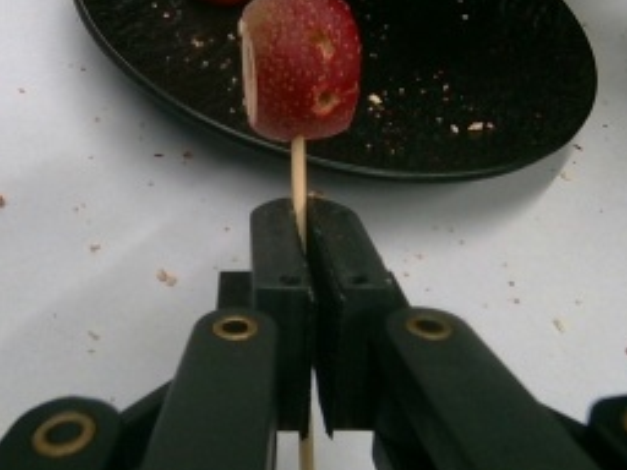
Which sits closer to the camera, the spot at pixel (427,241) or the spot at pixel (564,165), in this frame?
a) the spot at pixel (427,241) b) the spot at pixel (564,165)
a
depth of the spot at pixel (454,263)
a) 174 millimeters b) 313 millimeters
a
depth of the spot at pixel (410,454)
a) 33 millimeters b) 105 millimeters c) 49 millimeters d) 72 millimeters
d
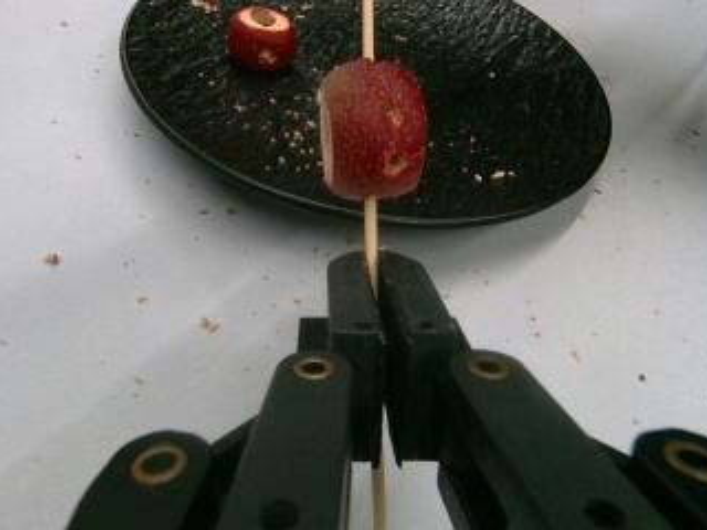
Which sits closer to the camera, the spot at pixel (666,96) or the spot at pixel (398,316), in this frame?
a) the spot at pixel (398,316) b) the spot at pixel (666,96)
a
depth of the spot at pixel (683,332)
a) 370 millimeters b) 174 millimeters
b
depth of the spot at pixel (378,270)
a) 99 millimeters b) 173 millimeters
a
